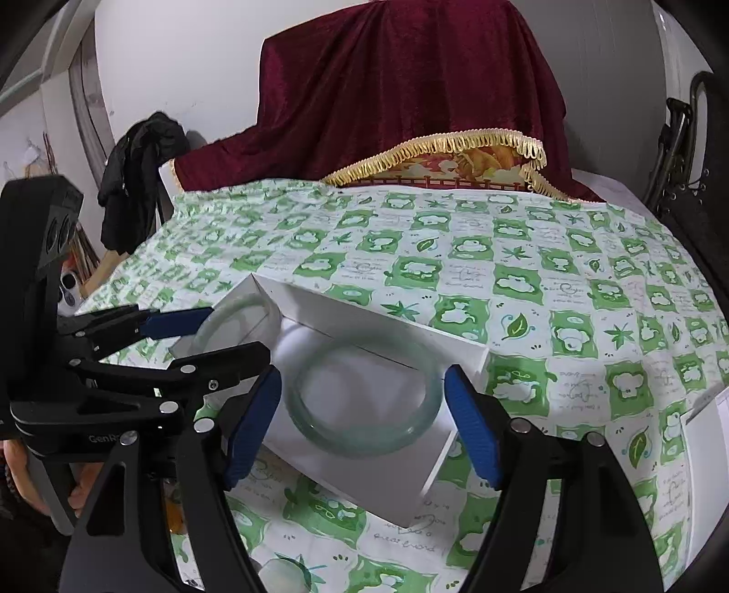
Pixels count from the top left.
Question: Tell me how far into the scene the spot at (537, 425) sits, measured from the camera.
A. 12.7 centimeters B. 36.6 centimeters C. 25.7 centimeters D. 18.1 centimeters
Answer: A

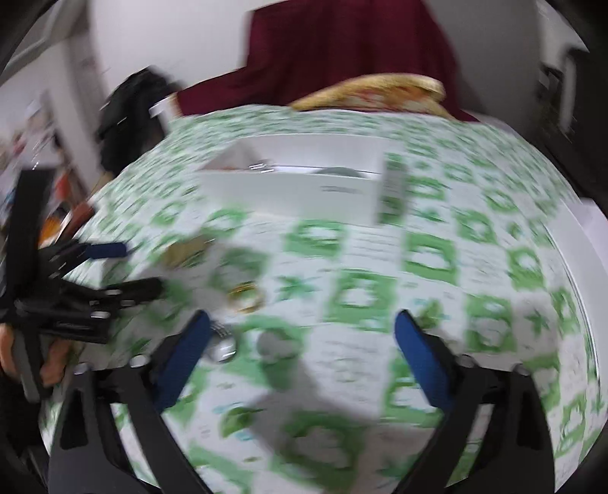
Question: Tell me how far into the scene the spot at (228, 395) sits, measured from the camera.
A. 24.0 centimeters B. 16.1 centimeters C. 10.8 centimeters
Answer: C

